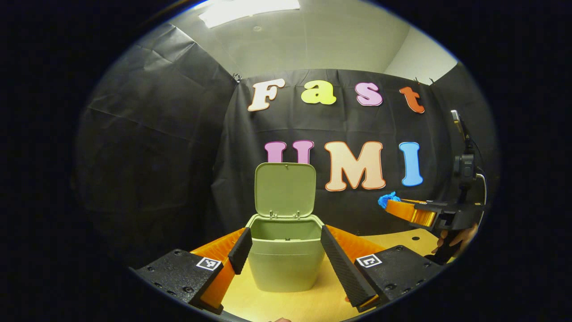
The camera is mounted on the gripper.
How far away does point (247, 141) sit from the point where this was shot?
A) 170.8cm
B) 91.6cm
Answer:
B
What depth does the camera see point (369, 203) at?
A) 440.0cm
B) 66.4cm
C) 124.8cm
D) 234.3cm
Answer:
B
In this photo, does point (234, 145) lie less than 40cm from the point the shot was taken from?
A) Yes
B) No
Answer:
B
I'm trying to tell which is farther from the camera, point (203, 84) or point (271, 235).
A) point (203, 84)
B) point (271, 235)
Answer:
A
